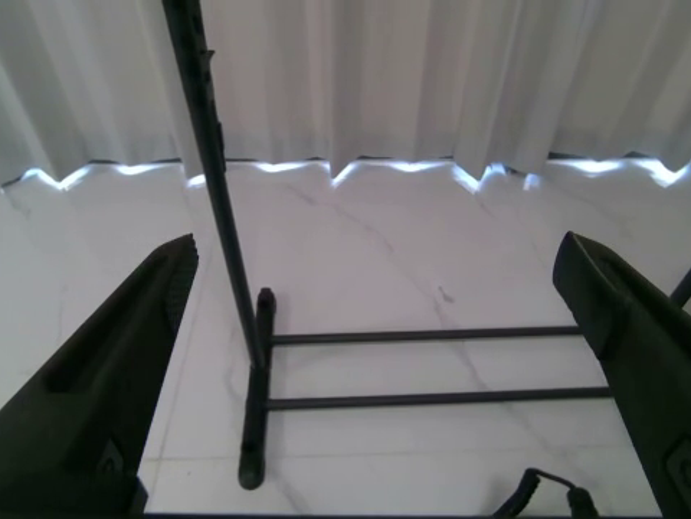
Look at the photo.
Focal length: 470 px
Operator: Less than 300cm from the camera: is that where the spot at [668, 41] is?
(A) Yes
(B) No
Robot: A
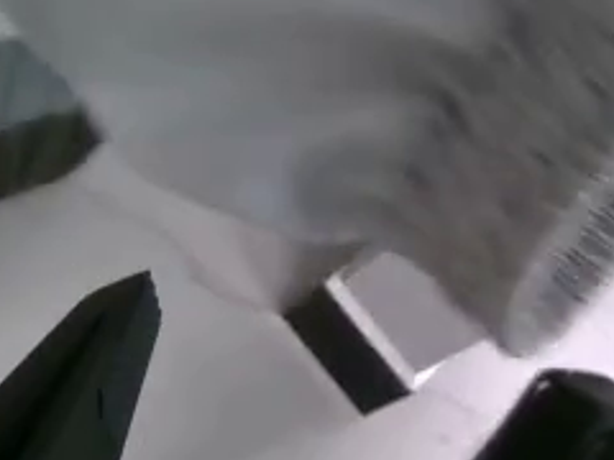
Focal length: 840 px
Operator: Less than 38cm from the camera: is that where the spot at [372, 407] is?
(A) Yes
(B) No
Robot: B
